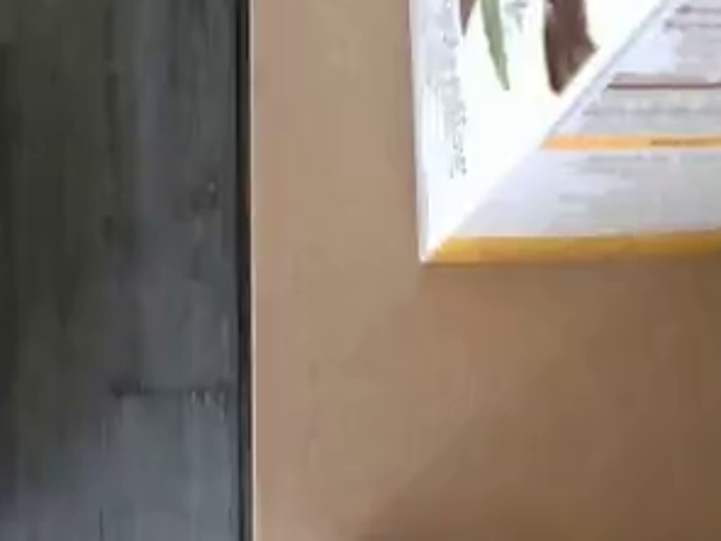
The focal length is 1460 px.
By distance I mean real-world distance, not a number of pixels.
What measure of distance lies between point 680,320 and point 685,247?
1.7cm

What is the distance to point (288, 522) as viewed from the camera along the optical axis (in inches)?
9.99

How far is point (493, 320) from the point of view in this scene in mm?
263

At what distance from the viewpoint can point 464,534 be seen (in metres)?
0.257

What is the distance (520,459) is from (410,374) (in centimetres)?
2.4

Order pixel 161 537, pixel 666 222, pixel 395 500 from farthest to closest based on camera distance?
pixel 161 537 → pixel 395 500 → pixel 666 222

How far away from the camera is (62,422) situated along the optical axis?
96.2cm

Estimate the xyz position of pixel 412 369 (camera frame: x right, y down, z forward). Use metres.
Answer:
(0.009, 0.018, 0.260)

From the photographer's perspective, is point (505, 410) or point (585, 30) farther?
point (505, 410)

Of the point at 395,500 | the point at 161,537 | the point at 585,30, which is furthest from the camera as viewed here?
the point at 161,537

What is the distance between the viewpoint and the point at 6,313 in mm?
970

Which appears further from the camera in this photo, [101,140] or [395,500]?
[101,140]

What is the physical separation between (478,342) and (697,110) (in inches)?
4.34

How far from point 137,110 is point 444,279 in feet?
2.507

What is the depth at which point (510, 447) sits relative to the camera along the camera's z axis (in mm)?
260

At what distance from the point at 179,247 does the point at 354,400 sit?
740mm

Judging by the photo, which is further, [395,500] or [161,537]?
[161,537]

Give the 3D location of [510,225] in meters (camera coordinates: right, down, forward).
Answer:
(0.023, -0.007, 0.223)

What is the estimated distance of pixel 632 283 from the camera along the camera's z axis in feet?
0.872

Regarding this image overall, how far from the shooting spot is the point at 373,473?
25.7 cm

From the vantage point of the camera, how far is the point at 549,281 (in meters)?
0.265

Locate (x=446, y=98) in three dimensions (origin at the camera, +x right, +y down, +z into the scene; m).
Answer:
(0.013, -0.025, 0.217)
